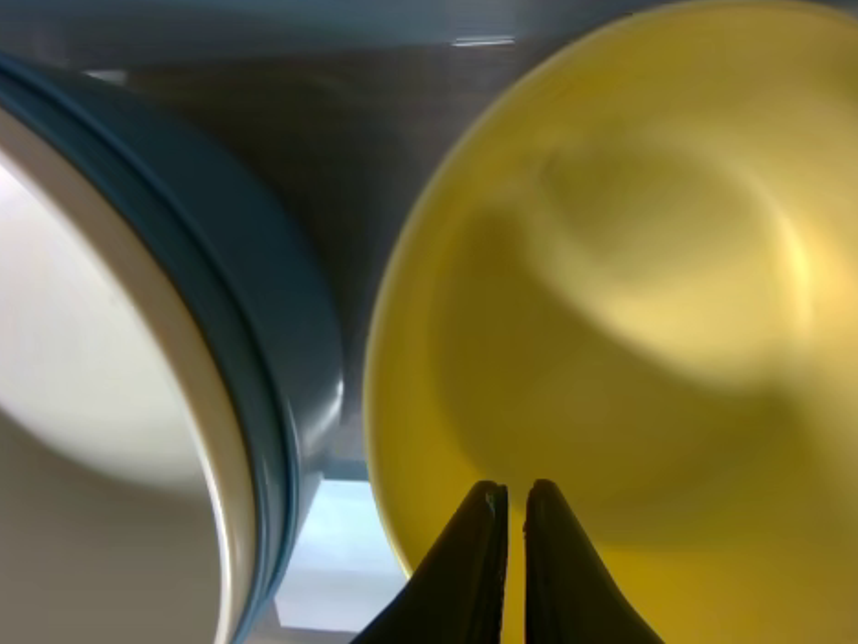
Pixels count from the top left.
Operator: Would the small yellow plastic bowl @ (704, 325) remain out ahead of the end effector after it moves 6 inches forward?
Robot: No.
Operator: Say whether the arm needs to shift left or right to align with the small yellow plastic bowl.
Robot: I'm going with right.
